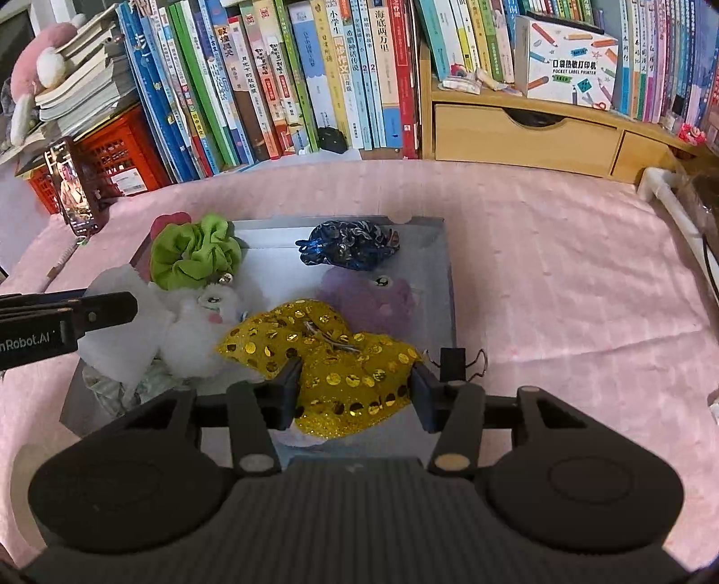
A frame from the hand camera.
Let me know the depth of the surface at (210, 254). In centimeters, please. Roughly 26.2 centimeters
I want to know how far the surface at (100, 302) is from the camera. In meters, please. Roughly 0.127 meters
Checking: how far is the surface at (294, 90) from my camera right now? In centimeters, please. Roughly 35.9 centimeters
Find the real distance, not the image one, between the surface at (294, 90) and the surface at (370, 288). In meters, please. Roughly 0.292 meters
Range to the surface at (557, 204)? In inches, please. Roughly 11.9 inches
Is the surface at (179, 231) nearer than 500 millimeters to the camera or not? Yes
